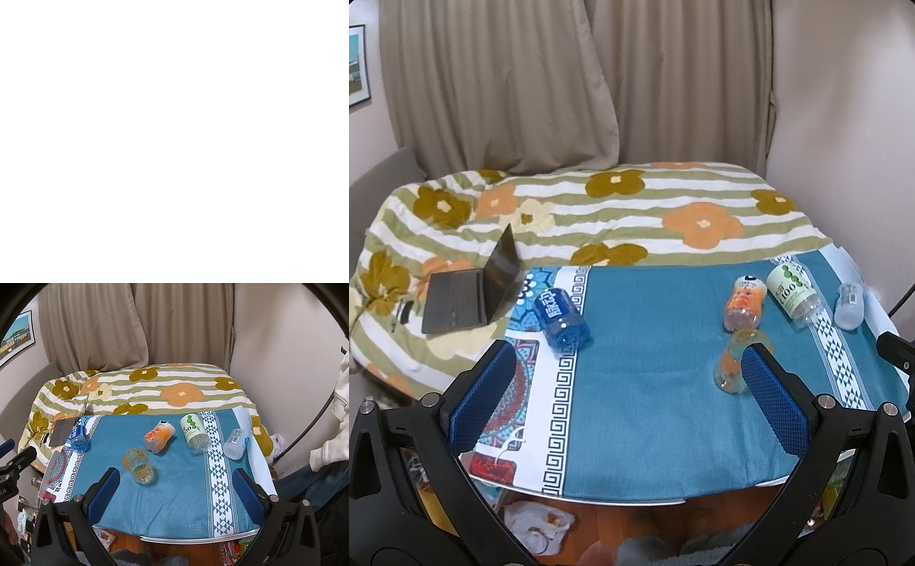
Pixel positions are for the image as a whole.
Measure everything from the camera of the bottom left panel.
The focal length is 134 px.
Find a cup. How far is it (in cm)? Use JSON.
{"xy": [138, 465], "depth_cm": 27.4}
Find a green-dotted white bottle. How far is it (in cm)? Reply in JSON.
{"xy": [194, 433], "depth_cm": 34.4}
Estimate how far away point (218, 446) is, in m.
0.381
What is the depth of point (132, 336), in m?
1.014
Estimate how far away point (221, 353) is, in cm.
121.7
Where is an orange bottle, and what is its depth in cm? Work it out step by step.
Location: (159, 437)
Edge pixels: (152, 429), (166, 444)
Apparent size = sqrt((166 - 152)^2 + (444 - 429)^2) = 21 px
Physical size ≈ 5.4 cm
Distance = focal length * physical size / apparent size = 134 * 5.4 / 21 = 34.5 cm
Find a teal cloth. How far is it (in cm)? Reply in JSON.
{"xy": [181, 490], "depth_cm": 30.3}
